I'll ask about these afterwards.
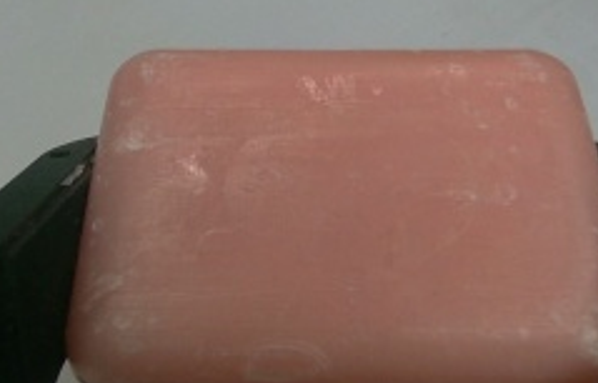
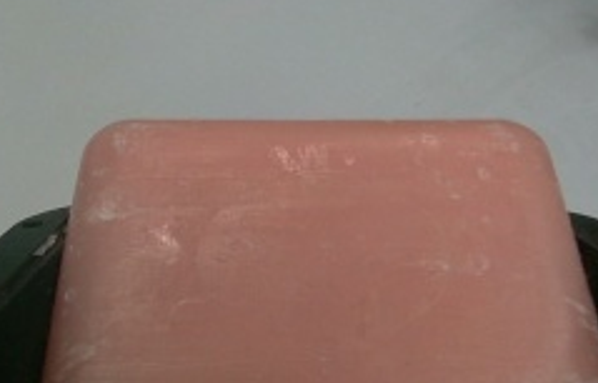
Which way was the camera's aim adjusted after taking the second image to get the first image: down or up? down
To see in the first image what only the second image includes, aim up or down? up
